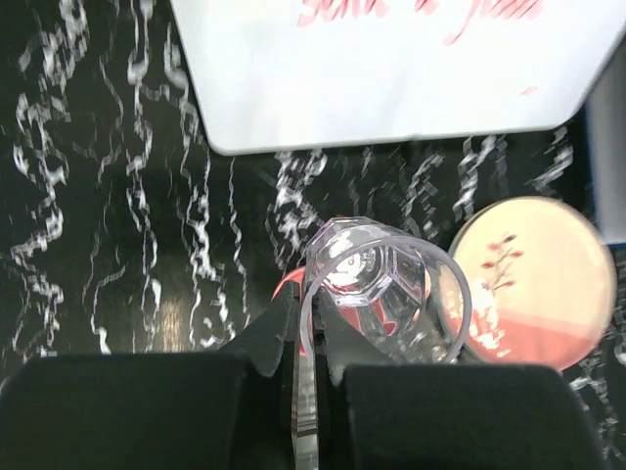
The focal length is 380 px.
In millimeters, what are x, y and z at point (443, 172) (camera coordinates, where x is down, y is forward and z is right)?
(-80, 460, 156)

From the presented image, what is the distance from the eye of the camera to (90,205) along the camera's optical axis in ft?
1.32

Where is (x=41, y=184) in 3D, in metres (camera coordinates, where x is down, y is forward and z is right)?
(-0.057, 0.396, -0.286)

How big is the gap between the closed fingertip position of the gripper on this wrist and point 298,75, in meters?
0.27

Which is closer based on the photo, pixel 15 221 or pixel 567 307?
pixel 15 221

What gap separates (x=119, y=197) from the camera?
1.334ft

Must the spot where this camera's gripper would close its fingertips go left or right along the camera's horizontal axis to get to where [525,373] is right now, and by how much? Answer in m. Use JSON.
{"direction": "right", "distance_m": 0.021}

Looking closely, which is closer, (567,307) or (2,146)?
(2,146)

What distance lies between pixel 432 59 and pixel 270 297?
329mm

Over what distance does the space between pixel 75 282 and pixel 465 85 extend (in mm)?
451

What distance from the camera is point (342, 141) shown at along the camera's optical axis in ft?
1.39

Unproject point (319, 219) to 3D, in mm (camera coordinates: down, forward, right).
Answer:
(-21, 437, 6)

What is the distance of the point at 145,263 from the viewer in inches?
16.07

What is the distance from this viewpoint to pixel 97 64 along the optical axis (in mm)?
407

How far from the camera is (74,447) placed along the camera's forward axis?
0.03 metres

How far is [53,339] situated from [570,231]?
59.4 centimetres

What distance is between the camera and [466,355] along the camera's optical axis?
45.5 centimetres

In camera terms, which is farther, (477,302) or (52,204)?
(477,302)

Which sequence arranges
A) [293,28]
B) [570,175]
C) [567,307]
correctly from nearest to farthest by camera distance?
[293,28] < [567,307] < [570,175]

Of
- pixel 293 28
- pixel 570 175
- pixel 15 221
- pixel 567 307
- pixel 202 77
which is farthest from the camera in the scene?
pixel 570 175

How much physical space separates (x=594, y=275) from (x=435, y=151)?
24.3 centimetres

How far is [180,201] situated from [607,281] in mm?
509

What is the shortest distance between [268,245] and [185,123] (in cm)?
16.2

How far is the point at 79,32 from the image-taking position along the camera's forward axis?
0.41 metres

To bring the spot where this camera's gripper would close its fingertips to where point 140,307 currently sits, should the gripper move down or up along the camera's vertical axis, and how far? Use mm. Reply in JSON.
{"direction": "down", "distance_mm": 55}

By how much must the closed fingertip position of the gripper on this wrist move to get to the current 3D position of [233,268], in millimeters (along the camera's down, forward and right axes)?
(14, 272, -88)

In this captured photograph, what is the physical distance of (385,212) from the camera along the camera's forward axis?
450 millimetres
